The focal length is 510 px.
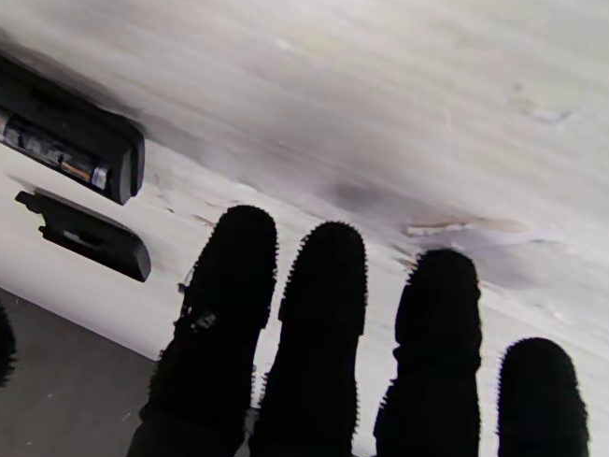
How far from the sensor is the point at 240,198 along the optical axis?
0.476 ft

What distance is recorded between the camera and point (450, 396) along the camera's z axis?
0.10 m

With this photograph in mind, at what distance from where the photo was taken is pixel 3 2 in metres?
0.11

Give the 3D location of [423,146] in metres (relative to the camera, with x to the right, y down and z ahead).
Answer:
(0.022, -0.016, 0.103)

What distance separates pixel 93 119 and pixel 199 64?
0.131 ft

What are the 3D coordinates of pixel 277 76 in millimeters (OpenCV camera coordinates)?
(-6, -29, 101)

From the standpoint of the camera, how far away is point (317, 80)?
0.324 feet

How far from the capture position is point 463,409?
98 millimetres

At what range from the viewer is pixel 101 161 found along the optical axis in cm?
13.3

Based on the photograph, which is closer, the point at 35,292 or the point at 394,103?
the point at 394,103

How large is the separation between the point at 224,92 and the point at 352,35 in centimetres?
3.3

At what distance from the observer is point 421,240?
5.12 inches

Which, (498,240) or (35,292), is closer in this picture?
(498,240)

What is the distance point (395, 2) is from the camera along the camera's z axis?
8.1 centimetres

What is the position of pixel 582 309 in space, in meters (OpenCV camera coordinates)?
(0.066, 0.020, 0.130)

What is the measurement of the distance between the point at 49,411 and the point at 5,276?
201 mm

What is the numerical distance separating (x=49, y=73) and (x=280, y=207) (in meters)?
0.07

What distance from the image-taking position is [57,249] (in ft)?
0.83

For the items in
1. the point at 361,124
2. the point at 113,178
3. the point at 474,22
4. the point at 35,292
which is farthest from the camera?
the point at 35,292

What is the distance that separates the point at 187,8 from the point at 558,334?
4.82 inches

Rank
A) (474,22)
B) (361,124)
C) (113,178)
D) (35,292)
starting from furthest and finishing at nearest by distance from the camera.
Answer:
(35,292)
(113,178)
(361,124)
(474,22)

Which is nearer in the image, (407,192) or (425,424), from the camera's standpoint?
(425,424)
